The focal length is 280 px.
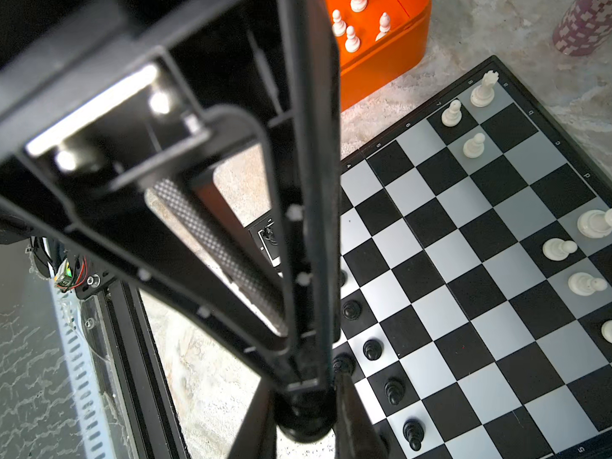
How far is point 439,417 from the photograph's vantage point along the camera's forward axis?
226 mm

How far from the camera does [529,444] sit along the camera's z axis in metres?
0.208

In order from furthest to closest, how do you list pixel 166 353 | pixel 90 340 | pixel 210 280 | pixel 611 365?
1. pixel 90 340
2. pixel 166 353
3. pixel 611 365
4. pixel 210 280

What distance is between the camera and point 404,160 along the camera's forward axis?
0.867 feet

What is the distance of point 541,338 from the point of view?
0.706ft

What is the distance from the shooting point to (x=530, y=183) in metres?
0.232

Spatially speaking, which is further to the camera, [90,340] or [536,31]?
[90,340]

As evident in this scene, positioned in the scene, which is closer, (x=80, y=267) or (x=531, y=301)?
(x=531, y=301)

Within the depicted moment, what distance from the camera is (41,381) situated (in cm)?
36.3

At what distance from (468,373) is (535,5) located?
1.051ft

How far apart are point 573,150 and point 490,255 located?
0.102 m

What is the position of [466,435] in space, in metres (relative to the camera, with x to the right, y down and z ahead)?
(0.123, 0.148, 0.219)

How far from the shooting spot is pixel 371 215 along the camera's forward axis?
26.5 centimetres

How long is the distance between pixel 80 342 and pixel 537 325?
48.0 centimetres

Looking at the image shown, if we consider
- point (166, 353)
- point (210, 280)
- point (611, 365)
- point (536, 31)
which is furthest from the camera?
point (166, 353)

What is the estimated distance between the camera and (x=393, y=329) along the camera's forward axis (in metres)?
0.245

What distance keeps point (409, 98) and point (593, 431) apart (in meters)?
0.288

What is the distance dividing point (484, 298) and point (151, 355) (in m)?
0.345

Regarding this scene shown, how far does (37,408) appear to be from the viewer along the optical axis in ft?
1.177

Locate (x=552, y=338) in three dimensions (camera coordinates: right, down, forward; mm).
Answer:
(184, 76, 213)

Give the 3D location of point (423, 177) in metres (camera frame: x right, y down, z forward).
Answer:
(0.106, -0.044, 0.257)

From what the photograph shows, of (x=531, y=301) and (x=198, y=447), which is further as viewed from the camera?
(x=198, y=447)

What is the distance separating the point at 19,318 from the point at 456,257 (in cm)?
55.1
